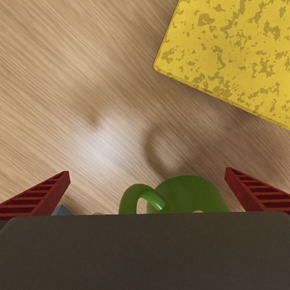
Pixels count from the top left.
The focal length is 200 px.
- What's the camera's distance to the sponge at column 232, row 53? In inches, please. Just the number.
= 4.3
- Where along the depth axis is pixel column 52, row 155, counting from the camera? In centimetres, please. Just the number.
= 16.2
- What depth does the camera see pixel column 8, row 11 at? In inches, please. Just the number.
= 4.9
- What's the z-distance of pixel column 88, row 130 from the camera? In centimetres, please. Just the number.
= 15.5
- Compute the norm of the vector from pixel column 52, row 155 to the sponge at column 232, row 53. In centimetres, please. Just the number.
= 14.6
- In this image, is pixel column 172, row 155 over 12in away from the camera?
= no
